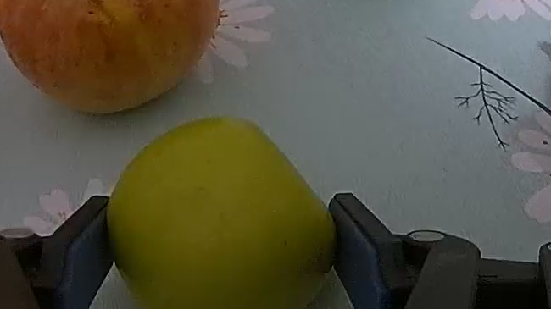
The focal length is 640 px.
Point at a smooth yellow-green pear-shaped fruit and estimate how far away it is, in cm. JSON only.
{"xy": [220, 228], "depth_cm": 12.0}
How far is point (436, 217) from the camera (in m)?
0.175
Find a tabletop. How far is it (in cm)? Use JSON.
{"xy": [358, 74], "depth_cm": 22.0}
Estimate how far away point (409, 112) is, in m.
0.206
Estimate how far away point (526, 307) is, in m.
0.092
